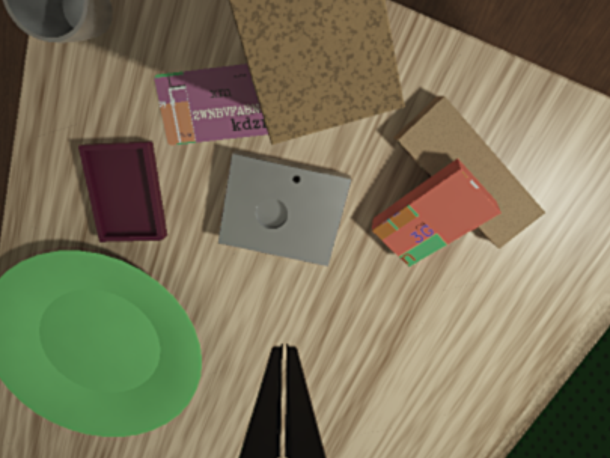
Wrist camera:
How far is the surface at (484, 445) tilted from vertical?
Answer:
~90°.
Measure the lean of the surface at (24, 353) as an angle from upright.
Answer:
~71°.
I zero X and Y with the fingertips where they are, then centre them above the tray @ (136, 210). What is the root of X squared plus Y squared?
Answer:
~14 cm.
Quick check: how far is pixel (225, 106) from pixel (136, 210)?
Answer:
~12 cm.
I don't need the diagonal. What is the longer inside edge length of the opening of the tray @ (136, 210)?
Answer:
~7 cm.
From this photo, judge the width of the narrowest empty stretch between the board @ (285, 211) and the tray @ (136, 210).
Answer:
~5 cm.
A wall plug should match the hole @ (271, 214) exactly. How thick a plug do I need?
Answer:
~3 cm.
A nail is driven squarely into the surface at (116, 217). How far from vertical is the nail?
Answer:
~0°.
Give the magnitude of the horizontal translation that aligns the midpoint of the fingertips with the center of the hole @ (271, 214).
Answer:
~2 cm.
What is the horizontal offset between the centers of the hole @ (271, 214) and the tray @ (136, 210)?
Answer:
~12 cm.
